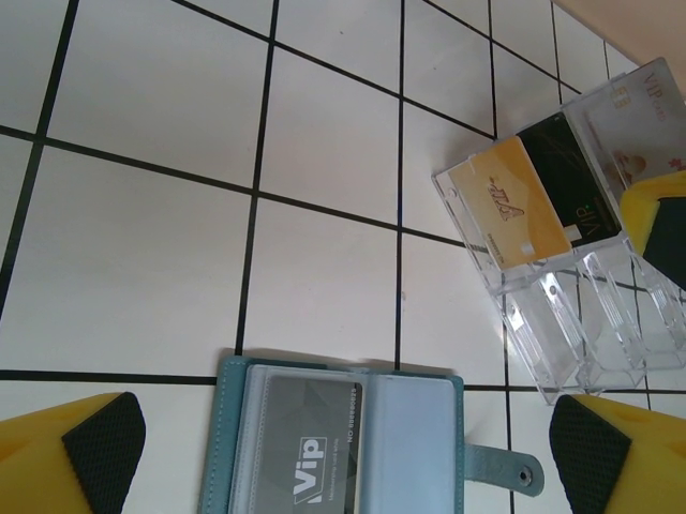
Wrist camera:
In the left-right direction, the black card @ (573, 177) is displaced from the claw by 0.150 metres to the right.
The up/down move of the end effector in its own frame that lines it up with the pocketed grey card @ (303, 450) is 0.104 metres down.
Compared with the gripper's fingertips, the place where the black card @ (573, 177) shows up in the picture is higher.
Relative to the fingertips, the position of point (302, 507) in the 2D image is lower.
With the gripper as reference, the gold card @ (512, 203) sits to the right.
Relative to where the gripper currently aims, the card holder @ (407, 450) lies 0.036 metres to the right and 0.132 metres down.
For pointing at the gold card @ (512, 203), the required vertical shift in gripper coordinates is down.
